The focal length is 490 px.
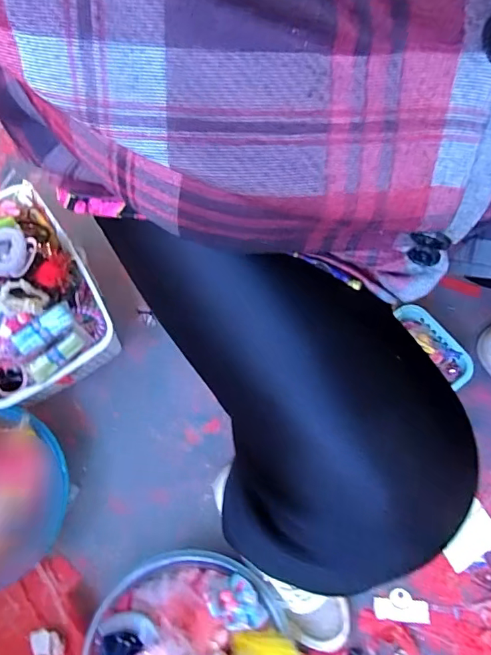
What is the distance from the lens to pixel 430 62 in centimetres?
14.7

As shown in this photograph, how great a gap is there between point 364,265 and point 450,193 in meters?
0.10

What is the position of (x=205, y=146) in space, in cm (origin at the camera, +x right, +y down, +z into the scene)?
(-1.3, -5.7, 15.3)

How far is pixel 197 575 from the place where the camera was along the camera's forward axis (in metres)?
0.58

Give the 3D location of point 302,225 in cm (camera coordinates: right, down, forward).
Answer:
(2.2, -3.9, 18.5)

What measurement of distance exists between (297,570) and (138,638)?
27.7 cm

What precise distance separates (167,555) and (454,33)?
0.61m

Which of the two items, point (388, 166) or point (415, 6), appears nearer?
point (415, 6)

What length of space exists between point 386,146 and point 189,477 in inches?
23.21

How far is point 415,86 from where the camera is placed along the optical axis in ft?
0.50

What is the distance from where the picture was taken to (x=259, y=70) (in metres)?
0.15

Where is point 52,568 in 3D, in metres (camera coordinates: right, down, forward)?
(-0.254, 0.317, 0.639)

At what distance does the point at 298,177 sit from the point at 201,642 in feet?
1.71

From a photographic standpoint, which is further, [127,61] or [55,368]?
[55,368]

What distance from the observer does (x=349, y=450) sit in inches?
9.01

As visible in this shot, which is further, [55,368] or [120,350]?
[120,350]

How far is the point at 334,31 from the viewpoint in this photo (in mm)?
140

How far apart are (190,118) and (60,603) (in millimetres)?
673

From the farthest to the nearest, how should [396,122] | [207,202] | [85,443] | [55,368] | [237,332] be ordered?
[85,443] > [55,368] > [237,332] > [207,202] > [396,122]

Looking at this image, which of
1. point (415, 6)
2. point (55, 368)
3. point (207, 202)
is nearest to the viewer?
point (415, 6)

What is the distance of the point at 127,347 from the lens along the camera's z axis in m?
0.73

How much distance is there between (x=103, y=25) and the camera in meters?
0.14

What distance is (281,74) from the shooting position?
0.483 ft
